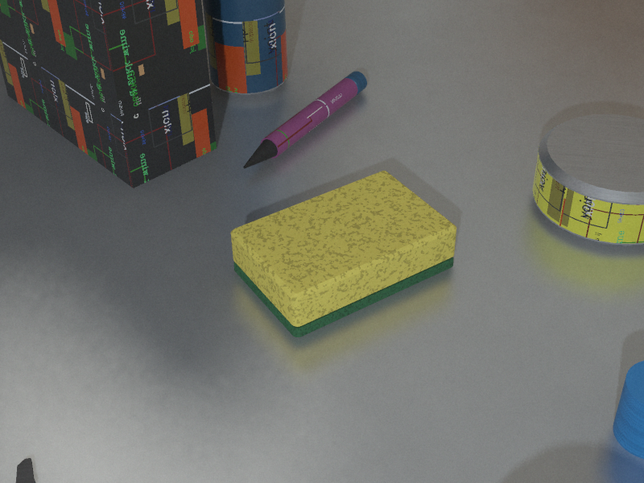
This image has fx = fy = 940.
1. How far from the camera would you say point 374,358 is?
1) 7.0 in 2) 10.9 in 3) 26.8 in 4) 17.1 in
4
2. Taking depth into account, what's the distance between the marker near 308,118 and the sponge near 342,251?
1) 6.0 in 2) 15.1 in 3) 3.8 in 4) 9.5 in
1
3. Estimate how far point 132,120 lies from point 374,358 in the physical scene.
1) 5.3 in 2) 11.5 in 3) 7.8 in
3
4. What distance separates point 175,398 from point 224,35?
1) 4.2 in 2) 6.7 in 3) 2.6 in 4) 10.7 in
4
5. Camera distance of the sponge near 342,251?
1) 17.8 in 2) 7.6 in 3) 27.4 in 4) 11.6 in
1
6. i need the depth for point 171,229
1) 34.2 in 2) 12.0 in 3) 20.2 in
3
